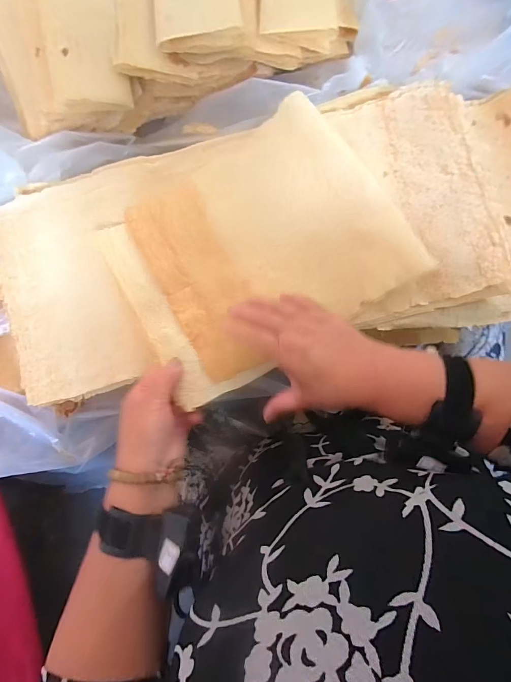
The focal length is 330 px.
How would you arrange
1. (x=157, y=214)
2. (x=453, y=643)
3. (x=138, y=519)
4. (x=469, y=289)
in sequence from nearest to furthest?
(x=453, y=643) < (x=138, y=519) < (x=469, y=289) < (x=157, y=214)

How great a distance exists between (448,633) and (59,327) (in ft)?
1.617

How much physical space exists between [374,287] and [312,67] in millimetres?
406

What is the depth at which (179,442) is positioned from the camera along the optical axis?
1.179 ft

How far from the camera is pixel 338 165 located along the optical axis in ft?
1.341

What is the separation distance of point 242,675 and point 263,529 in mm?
107

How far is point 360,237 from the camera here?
400 millimetres

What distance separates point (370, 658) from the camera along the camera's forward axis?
0.535ft

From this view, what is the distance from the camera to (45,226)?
456 millimetres

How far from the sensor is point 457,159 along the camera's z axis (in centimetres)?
41.1

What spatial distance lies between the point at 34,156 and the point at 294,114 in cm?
37.6

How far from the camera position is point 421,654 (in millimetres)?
157

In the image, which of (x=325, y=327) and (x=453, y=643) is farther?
(x=325, y=327)

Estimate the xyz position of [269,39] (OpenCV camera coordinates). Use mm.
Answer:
(21, -451, 496)

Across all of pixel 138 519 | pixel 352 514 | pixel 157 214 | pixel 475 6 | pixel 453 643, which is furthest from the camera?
pixel 475 6

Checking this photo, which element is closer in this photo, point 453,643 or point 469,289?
point 453,643

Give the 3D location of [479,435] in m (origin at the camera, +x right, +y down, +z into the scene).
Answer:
(0.185, 0.078, 0.274)

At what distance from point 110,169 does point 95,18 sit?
203mm

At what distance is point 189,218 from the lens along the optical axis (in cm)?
43.4

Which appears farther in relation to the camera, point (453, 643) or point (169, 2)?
point (169, 2)

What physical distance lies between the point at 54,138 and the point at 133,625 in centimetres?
60.8

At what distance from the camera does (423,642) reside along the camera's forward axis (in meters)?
0.160

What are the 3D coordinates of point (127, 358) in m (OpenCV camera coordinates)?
(-0.160, 0.022, 0.416)
